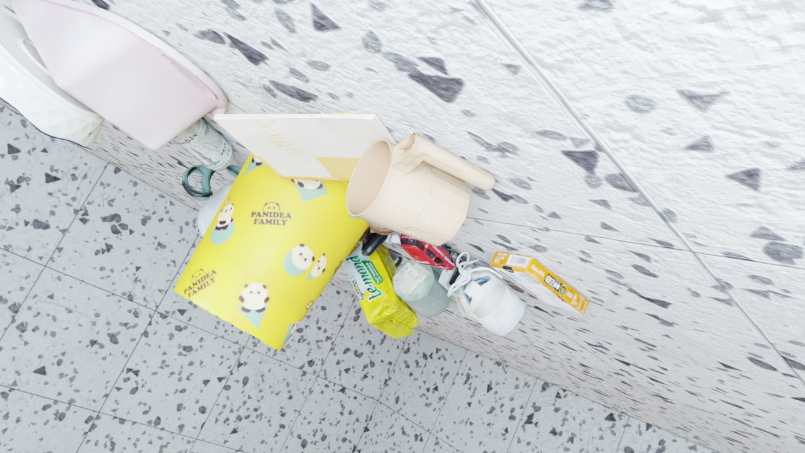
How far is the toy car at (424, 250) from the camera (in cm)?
94.5
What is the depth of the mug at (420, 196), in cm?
58.9
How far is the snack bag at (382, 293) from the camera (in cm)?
112.8
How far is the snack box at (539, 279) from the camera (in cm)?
85.8
